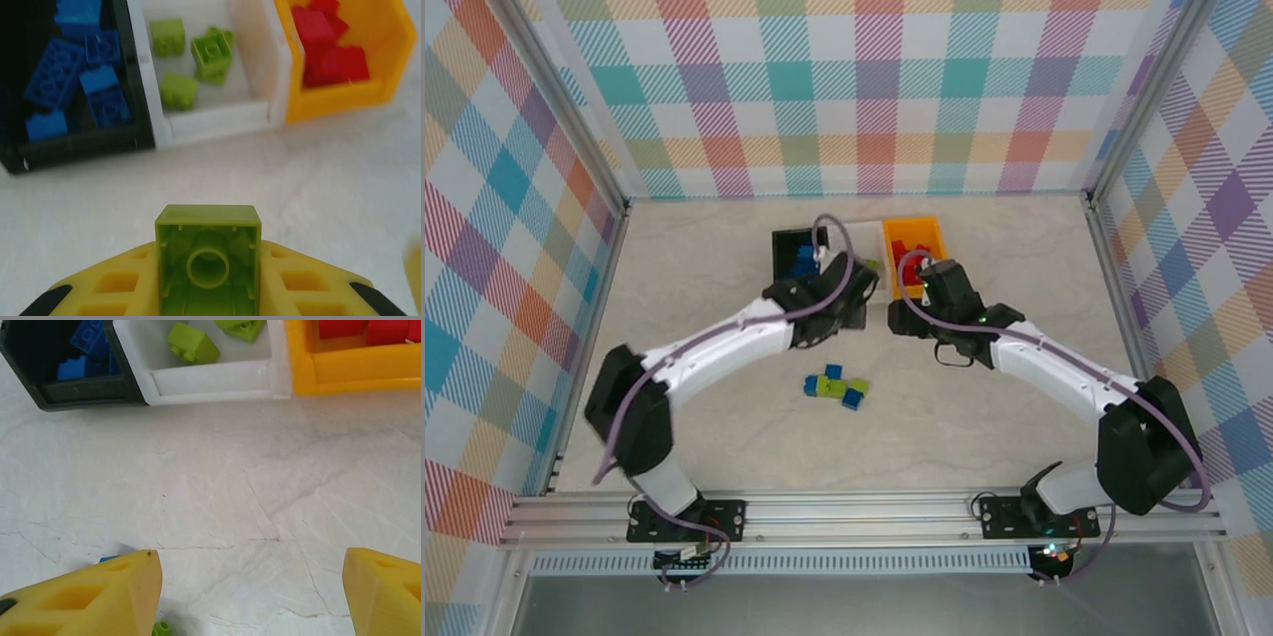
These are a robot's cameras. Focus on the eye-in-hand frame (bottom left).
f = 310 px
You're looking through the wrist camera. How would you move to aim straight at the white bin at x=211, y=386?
2.7 cm left, then 1.4 cm up.

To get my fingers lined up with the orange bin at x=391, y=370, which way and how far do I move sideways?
8.5 cm right.

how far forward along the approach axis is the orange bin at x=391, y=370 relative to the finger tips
11.8 cm.

